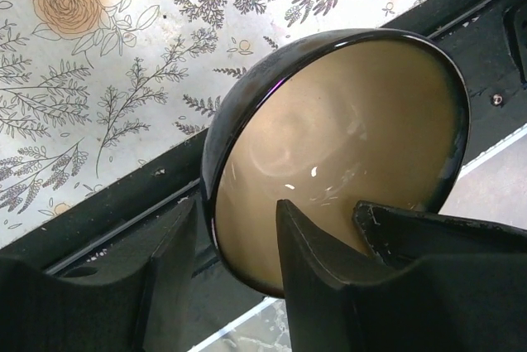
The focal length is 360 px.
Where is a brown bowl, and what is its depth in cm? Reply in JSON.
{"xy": [337, 132], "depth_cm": 18.0}
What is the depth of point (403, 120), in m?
0.167
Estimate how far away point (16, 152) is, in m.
0.234
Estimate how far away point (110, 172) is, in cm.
25.2
